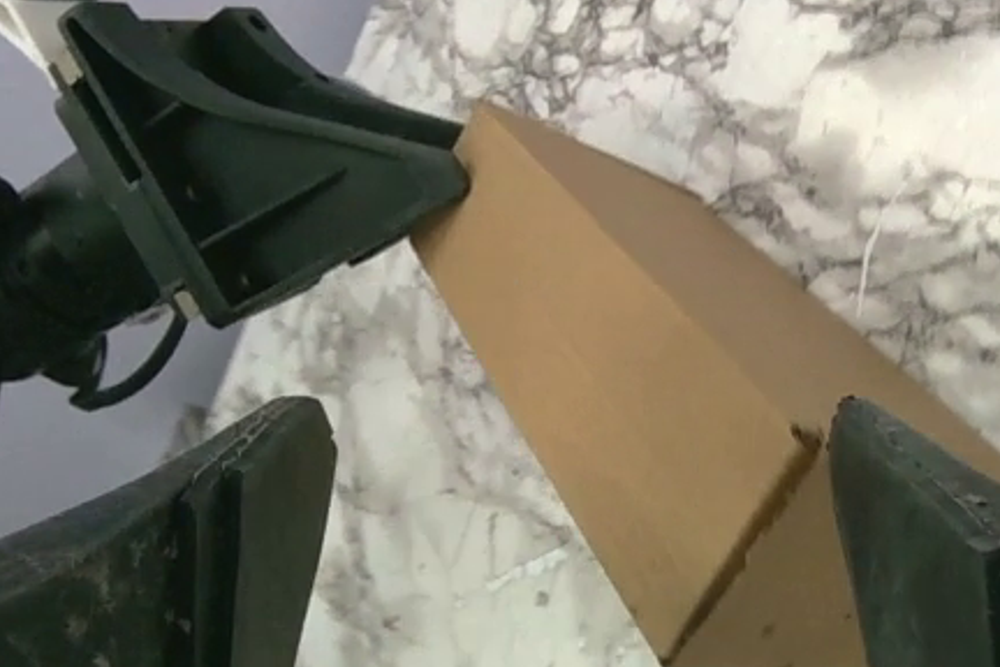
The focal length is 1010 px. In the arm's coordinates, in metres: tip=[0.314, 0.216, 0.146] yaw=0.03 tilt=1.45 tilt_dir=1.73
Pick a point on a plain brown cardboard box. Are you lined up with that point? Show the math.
Plain brown cardboard box: pixel (670, 364)
Going straight down, the gripper lands at: (755, 475)
Offset right in the picture ≈ -0.019 m
Offset up in the picture ≈ 0.029 m
Picture right, in the arm's axes = (cos(yaw), sin(yaw)) = (cos(0.03), sin(0.03)) = (1.000, 0.030)
Picture up, in the arm's axes = (-sin(yaw), cos(yaw)) = (-0.030, 1.000)
Move = offset right × picture right + offset up × picture up = -0.019 × (1.000, 0.030) + 0.029 × (-0.030, 1.000) = (-0.020, 0.028) m
Goal = tip + move = (0.314, 0.216) + (-0.020, 0.028) = (0.294, 0.244) m
Distance to move = √((-0.020)² + 0.028²) = 0.034 m
Lined up (within 0.02 m)? 0.034 ≥ 0.02, so no
